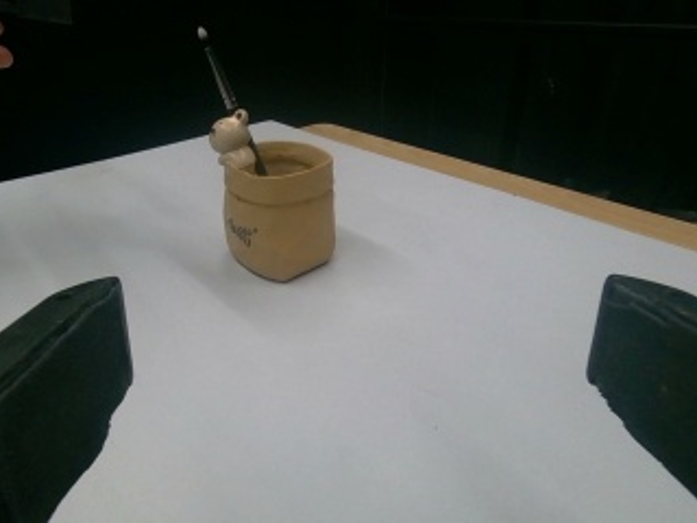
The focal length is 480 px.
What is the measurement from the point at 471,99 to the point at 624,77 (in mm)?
619

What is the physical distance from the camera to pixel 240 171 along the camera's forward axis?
297mm

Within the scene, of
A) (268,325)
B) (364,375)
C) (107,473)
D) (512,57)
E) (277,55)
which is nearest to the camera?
(107,473)

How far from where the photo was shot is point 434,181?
0.488 meters

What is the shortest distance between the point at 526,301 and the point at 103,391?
283mm

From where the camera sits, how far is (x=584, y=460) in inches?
8.26

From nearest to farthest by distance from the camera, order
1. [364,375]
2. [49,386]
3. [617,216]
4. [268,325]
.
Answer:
[49,386]
[364,375]
[268,325]
[617,216]

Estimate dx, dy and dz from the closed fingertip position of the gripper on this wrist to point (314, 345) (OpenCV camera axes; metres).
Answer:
(-0.021, 0.042, 0.159)

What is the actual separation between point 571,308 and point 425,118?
55.38 inches

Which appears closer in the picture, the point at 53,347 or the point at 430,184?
the point at 53,347

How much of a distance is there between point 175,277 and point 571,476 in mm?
263

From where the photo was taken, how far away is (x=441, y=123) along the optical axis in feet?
5.276

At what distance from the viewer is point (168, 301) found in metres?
0.306

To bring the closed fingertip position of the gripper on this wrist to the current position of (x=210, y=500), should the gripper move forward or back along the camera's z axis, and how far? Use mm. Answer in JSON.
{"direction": "forward", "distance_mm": 76}

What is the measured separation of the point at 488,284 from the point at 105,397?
0.287 m

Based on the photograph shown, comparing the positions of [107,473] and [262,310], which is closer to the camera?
[107,473]

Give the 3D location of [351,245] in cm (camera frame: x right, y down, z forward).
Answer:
(0.2, -1.3, 37.4)

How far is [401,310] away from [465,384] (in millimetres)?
69

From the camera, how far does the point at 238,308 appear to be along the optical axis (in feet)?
0.988

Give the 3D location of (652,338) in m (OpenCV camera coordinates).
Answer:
(0.047, 0.012, 0.076)

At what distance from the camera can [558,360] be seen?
0.264 meters

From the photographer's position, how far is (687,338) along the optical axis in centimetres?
7.1

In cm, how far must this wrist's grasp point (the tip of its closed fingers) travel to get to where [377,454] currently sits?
12.6

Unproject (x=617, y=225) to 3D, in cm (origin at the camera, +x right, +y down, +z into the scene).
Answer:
(23.8, -3.2, 43.6)

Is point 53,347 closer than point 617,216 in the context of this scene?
Yes

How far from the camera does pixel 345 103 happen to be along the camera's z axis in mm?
1463

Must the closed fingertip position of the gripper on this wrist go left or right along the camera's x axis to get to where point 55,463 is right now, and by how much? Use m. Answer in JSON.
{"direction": "left", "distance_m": 0.040}
